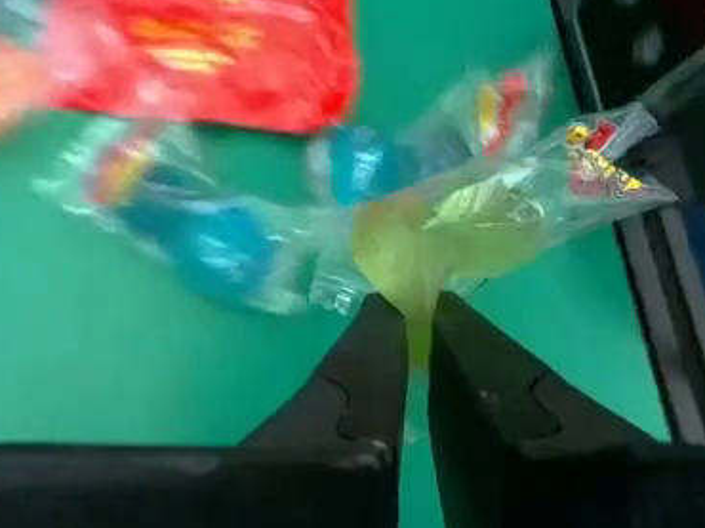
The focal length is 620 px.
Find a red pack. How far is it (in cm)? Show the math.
Pixel: (201, 18)
Edges: (50, 12), (350, 32)
Span in the image = √((350 - 50)² + (32 - 12)²) = 301 px
Physical span ≈ 7.9 cm
Distance = focal length × physical span / span in the image = 620 × 7.9 / 301 = 16.3 cm
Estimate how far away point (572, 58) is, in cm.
18.1
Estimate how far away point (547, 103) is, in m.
0.176
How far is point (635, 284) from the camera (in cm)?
16.3
